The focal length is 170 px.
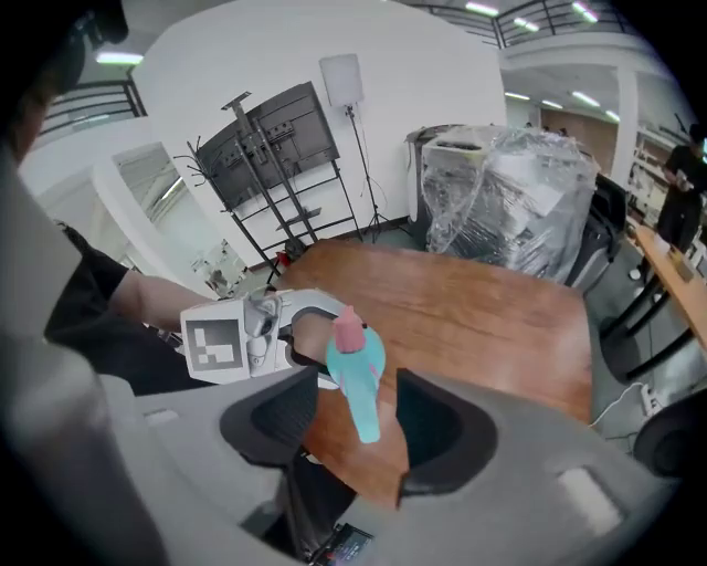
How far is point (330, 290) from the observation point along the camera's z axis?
511mm

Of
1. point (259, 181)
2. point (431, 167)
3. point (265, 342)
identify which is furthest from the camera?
point (259, 181)

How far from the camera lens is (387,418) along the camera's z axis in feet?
0.811

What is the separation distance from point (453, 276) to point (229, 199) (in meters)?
1.781

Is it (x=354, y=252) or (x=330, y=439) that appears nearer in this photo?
(x=330, y=439)

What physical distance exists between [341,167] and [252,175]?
0.756m

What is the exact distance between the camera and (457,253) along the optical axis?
2.105ft

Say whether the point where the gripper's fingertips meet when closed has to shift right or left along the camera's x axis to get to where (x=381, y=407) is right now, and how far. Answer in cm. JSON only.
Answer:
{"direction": "right", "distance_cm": 5.4}

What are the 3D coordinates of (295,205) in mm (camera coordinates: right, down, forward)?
(-504, -674, 1277)

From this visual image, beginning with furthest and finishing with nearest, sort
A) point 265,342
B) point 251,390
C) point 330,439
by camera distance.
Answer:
point 330,439 > point 265,342 > point 251,390

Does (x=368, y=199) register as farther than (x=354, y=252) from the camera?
Yes

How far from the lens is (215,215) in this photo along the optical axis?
5.142 ft

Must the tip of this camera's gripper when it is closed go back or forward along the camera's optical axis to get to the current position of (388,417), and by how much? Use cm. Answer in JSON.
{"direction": "forward", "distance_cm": 14.2}

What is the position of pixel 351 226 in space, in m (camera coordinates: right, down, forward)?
(-0.041, -0.641, 1.742)

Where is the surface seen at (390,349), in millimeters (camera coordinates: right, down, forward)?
(73, 136, 335)

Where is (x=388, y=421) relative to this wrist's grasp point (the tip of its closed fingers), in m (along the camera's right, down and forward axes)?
(0.064, 0.187, 0.136)

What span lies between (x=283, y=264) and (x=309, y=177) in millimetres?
1167

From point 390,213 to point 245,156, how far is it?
4.711ft

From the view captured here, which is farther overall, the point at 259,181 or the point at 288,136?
the point at 259,181

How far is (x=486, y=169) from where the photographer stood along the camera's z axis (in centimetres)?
31.0

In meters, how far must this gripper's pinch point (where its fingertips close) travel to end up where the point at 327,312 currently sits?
0.093

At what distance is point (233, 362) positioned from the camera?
0.432ft

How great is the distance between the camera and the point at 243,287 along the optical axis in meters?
2.192

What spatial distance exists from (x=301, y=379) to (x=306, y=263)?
0.613 metres

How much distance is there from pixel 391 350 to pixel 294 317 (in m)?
0.232

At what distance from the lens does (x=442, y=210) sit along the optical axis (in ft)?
1.948

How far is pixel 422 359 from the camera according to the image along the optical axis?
30.2 centimetres
